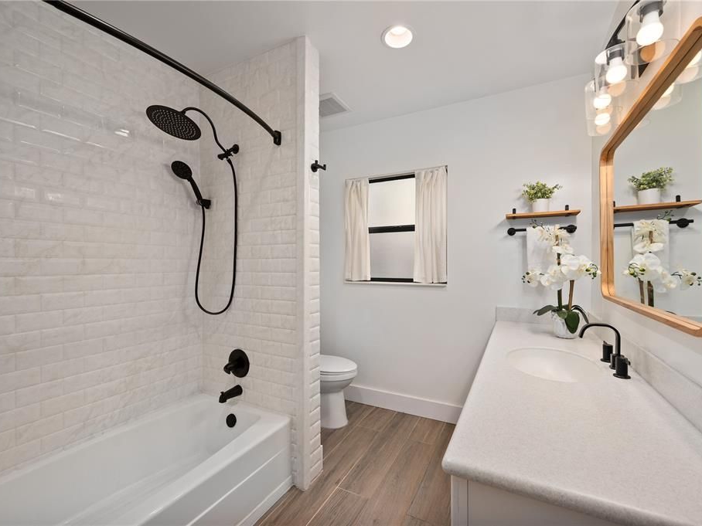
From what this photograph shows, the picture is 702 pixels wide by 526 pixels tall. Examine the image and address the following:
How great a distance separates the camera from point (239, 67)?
203 cm

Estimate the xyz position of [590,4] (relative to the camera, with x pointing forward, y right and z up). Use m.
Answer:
(1.48, 1.18, 1.27)

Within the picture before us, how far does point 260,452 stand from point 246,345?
61 centimetres

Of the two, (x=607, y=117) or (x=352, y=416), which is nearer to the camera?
(x=607, y=117)

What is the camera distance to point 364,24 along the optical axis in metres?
1.65

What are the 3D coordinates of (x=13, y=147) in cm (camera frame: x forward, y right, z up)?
(140, -147, 50)

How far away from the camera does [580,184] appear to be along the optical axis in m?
2.03

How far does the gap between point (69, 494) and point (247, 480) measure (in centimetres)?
78

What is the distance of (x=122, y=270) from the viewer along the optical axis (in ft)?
5.82

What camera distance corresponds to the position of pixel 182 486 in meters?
1.21

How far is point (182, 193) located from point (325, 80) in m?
1.25

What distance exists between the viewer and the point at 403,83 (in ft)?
7.17

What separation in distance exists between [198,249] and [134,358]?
0.75 m

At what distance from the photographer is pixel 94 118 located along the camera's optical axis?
1.66 metres

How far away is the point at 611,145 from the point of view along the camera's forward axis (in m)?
1.57

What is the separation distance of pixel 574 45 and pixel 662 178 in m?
1.25

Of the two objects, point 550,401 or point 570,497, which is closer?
point 570,497

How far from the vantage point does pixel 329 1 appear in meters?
1.51

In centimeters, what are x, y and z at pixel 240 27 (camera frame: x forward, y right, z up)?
(171, -60, 128)

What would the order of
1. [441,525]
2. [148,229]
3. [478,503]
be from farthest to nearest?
[148,229] → [441,525] → [478,503]

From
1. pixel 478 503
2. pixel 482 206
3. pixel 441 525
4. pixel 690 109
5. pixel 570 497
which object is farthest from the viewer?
pixel 482 206

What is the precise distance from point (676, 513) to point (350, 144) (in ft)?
9.45

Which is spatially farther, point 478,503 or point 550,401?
point 550,401
